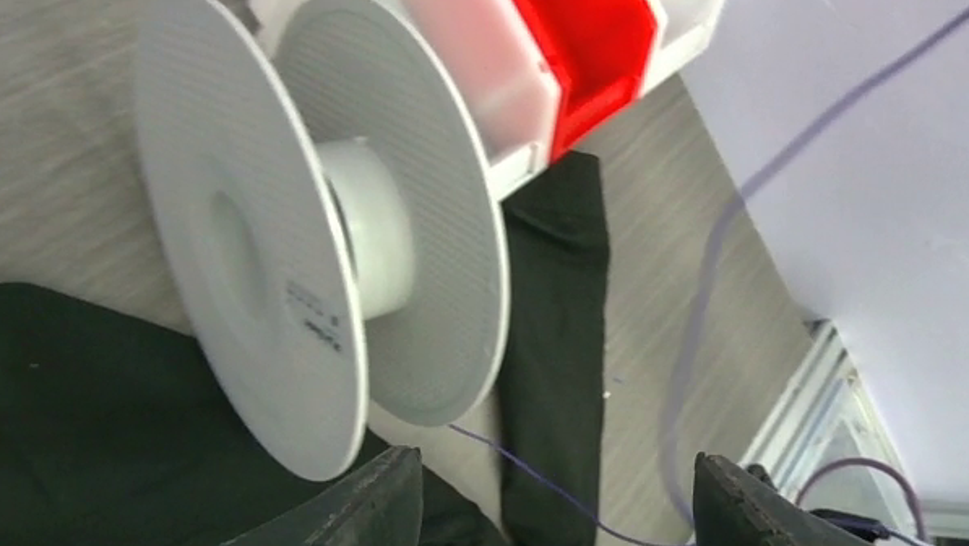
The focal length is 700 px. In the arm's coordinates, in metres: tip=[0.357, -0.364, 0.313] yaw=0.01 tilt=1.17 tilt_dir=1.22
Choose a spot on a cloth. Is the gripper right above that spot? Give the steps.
Cloth: pixel (77, 468)
Going straight down, the gripper lands at: (225, 481)
Offset right in the picture ≈ -0.063 m
Offset up in the picture ≈ 0.005 m
Picture right, in the arm's axes = (cos(yaw), sin(yaw)) = (cos(0.01), sin(0.01)) = (1.000, 0.010)
Picture up, in the arm's axes = (-sin(yaw), cos(yaw)) = (-0.010, 1.000)
Move = offset right * picture right + offset up * picture up = -0.063 * (1.000, 0.010) + 0.005 * (-0.010, 1.000) = (-0.063, 0.004) m
Goal = tip + move = (0.357, -0.364) + (-0.063, 0.004) = (0.294, -0.360) m
Distance to move = sqrt((-0.063)^2 + 0.004^2) = 0.063 m
Lined up (within 0.02 m)? 0.063 >= 0.02, so no
